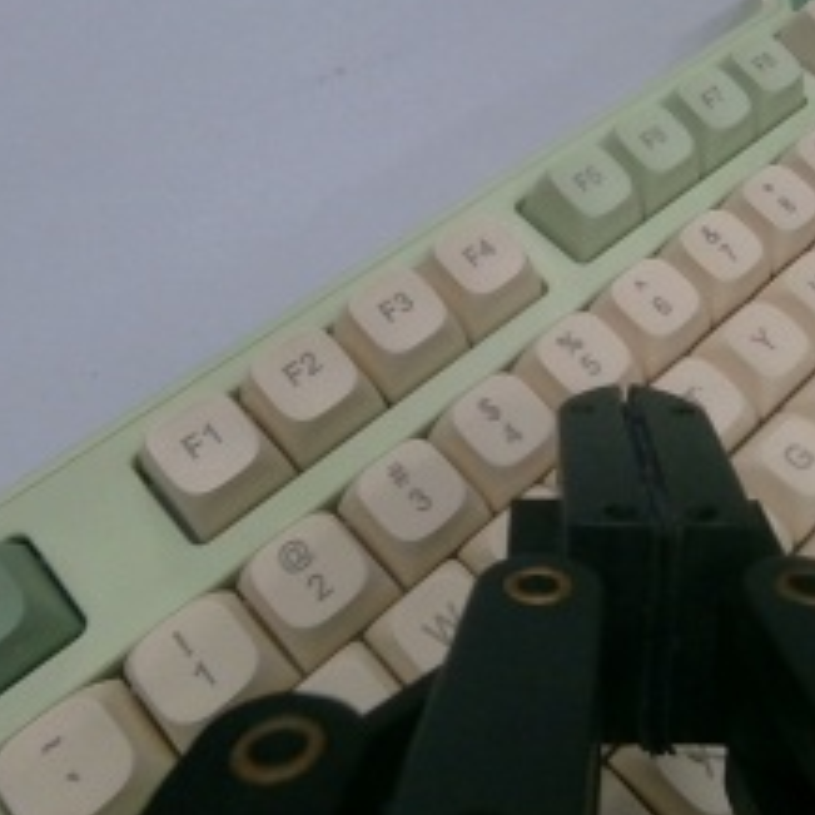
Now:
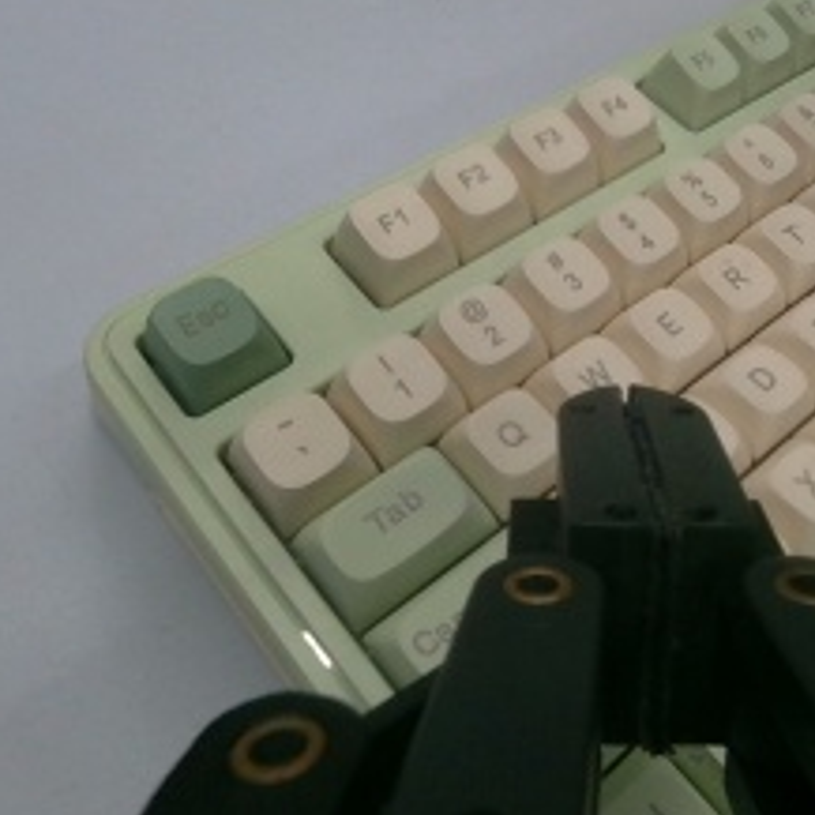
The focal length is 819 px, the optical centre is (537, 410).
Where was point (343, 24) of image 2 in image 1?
[212, 126]
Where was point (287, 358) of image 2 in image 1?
[78, 625]
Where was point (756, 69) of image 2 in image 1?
[654, 180]
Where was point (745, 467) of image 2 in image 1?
hidden
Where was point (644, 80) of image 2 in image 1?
[524, 201]
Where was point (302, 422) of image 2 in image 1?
[73, 739]
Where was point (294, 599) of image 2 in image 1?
out of view
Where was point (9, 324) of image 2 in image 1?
out of view
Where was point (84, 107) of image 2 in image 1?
out of view
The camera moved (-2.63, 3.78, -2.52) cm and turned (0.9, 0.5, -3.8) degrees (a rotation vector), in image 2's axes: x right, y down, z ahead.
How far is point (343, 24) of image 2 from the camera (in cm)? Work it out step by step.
In image 1: (212, 126)
Lens distortion: small
Corrected for the turn = (212, 126) rotated by (-0.9, -0.5, 3.8) degrees = (225, 118)
Parallax in x = 225 - 343 = -118 px
Pixels from centre = 225 - 537 = -312 px
Depth = (focal length × move right - pixels from centre × move ahead) / parallax = (819 × (-2.63) - (-312) × (-2.52)) / (-118) = (-2153.97 - 786.24) / (-118) = -2940.21 / (-118) = 24.9 cm
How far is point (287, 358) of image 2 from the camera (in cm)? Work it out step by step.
In image 1: (78, 625)
Lens distortion: small
Corrected for the turn = (78, 625) rotated by (-0.9, -0.5, 3.8) degrees = (53, 608)
Parallax in y = 608 - 358 = 250 px
Pixels from centre = 608 - 410 = 198 px
Depth = (focal length × move down - pixels from centre × move ahead) / parallax = (819 × 3.78 - 198 × (-2.52)) / 250 = (3095.82 - (-498.96)) / 250 = 3594.78 / 250 = 14.4 cm
